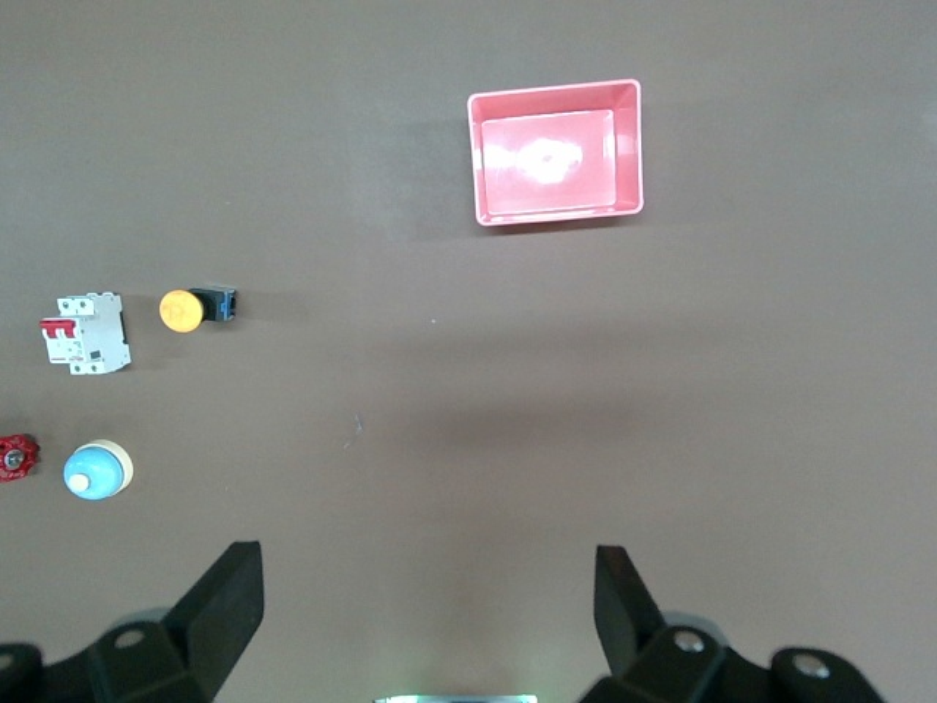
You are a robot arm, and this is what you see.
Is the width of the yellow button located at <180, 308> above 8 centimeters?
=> No
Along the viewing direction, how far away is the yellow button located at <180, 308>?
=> 0.514 meters
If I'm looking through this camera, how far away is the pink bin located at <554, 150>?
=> 0.543 meters
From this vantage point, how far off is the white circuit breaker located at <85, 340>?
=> 0.544 meters
